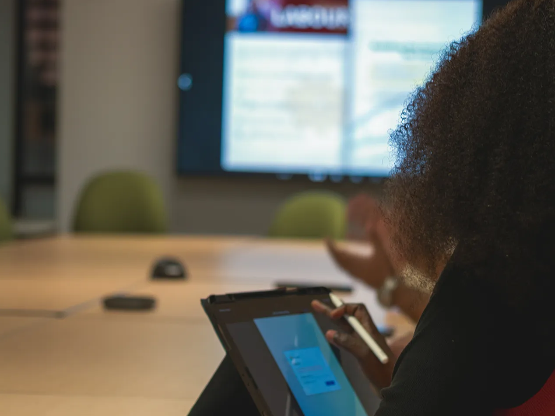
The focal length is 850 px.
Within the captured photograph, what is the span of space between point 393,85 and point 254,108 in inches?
35.8

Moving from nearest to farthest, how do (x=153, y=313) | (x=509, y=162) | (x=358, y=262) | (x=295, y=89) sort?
(x=509, y=162), (x=153, y=313), (x=358, y=262), (x=295, y=89)

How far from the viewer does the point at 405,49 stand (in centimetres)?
540

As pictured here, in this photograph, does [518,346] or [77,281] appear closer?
[518,346]

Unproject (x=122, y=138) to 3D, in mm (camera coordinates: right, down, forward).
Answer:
(-1079, -486, 5897)

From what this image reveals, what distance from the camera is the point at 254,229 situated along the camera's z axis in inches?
230

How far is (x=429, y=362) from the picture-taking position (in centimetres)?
70

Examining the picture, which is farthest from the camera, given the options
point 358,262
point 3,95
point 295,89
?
point 3,95

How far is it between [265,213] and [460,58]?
5.05 meters

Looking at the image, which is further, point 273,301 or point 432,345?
point 273,301

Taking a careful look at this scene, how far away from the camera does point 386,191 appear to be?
867 mm

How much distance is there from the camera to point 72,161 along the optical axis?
5950mm

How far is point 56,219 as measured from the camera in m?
6.60

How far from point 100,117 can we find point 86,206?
4.23 ft

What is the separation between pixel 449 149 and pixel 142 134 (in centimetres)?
527

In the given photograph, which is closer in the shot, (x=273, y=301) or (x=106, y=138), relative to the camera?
(x=273, y=301)

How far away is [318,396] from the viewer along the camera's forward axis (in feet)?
3.34

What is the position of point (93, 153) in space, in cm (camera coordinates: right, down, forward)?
(-129, -38, 593)

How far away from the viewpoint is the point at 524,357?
70 cm

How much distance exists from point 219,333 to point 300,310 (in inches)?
5.9

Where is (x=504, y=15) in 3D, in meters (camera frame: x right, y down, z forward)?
(0.20, -0.17, 0.75)

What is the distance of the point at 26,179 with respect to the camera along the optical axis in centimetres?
724

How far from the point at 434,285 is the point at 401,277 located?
3.58ft
